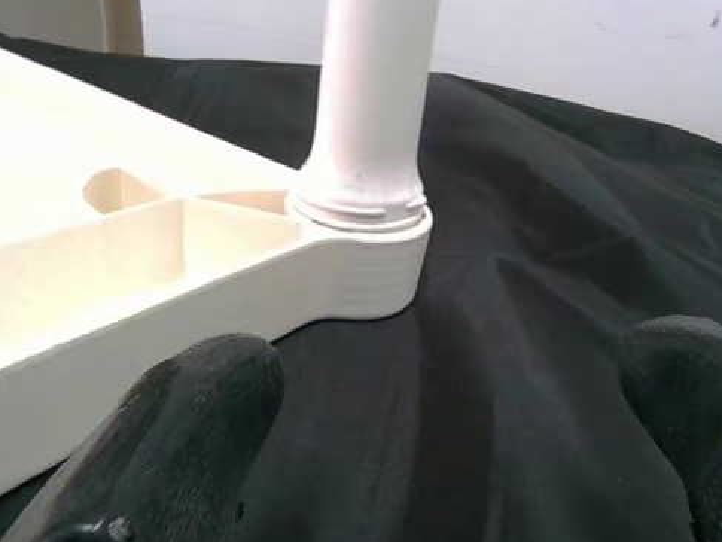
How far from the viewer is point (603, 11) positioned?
16.13 inches

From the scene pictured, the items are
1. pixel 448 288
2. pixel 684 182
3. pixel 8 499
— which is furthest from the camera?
pixel 684 182

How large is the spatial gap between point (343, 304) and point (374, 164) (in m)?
0.048

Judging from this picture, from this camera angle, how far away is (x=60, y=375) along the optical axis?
133mm

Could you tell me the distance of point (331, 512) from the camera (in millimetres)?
133

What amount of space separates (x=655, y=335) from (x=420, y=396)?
0.306 feet

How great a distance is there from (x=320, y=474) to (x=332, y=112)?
111mm

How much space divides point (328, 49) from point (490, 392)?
4.56 inches

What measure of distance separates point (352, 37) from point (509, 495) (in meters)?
0.135

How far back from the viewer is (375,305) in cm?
20.7

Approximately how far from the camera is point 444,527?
13.1 cm

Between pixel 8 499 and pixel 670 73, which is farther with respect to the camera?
pixel 670 73

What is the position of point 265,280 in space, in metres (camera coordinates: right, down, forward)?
(-0.027, 0.003, 0.176)

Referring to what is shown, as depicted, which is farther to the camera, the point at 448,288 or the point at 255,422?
the point at 448,288

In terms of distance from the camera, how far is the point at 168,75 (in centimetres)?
39.6

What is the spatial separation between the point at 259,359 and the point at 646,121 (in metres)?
0.393

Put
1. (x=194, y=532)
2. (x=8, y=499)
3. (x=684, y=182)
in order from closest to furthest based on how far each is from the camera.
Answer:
(x=194, y=532)
(x=8, y=499)
(x=684, y=182)

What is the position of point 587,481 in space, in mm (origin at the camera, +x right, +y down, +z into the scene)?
(56, 52, 141)

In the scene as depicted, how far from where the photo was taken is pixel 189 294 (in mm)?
155

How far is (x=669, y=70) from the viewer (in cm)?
41.4

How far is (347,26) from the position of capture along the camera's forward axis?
0.590ft

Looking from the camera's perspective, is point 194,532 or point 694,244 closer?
point 194,532

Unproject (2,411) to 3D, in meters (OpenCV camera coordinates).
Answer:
(-0.073, 0.029, 0.126)
